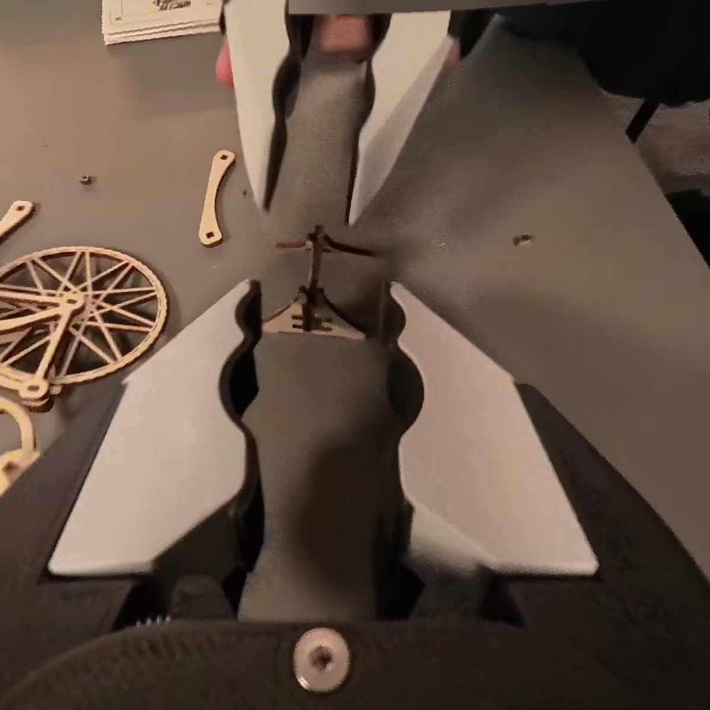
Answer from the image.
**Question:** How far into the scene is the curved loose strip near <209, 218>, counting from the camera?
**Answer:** 7.8in

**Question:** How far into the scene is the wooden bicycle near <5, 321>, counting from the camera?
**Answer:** 6.0in

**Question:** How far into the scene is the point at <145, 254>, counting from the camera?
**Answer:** 7.6in

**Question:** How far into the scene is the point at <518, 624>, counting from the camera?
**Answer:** 2.4in

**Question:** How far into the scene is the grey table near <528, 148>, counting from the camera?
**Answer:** 9.1in

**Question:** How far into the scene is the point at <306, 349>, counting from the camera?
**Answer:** 7.0in

